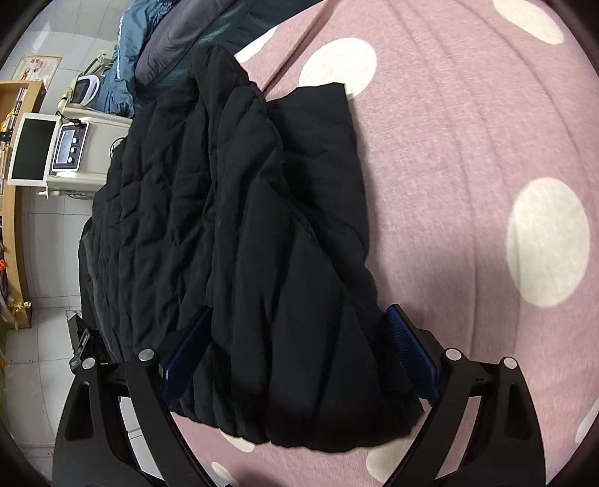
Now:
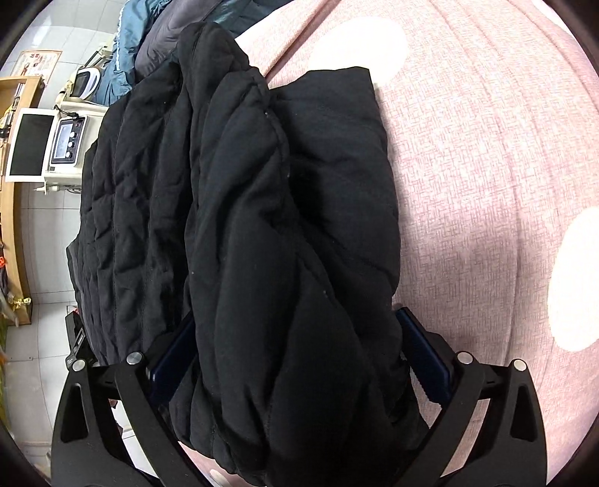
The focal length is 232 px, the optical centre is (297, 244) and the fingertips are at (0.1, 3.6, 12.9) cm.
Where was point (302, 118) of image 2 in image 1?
[292, 123]
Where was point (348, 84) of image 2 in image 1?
[327, 96]
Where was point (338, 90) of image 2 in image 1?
[320, 101]
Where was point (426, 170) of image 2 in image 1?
[389, 159]
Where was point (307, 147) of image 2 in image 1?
[296, 144]
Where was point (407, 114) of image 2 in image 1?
[374, 117]
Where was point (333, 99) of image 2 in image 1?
[315, 108]
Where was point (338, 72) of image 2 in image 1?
[319, 88]
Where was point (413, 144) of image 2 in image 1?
[378, 140]
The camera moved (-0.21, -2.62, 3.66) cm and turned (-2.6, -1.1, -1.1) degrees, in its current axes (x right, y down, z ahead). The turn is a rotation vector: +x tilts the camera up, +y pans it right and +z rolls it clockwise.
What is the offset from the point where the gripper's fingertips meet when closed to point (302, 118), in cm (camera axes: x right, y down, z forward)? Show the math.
In image 1: (292, 123)
Lens distortion: too large to triangulate
Estimated depth ≈ 11.2 cm
Right of the camera ≈ 0.3 cm
Down from the camera ≈ -6.8 cm
Offset = (right, down, depth) − fingertips = (0.3, -6.8, 11.2) − (0.1, 3.6, 12.9) = (0.2, -10.4, -1.7) cm
If I closed now, would that point be between the fingertips? no
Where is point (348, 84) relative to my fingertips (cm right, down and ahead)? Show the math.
In image 1: (327, 96)
Lens distortion: too large to triangulate
Estimated depth ≈ 11.0 cm
Right of the camera ≈ 3.0 cm
Down from the camera ≈ -9.4 cm
Offset = (right, down, depth) − fingertips = (3.0, -9.4, 11.0) − (0.1, 3.6, 12.9) = (2.9, -13.0, -1.9) cm
If I closed now, would that point be between the fingertips? no
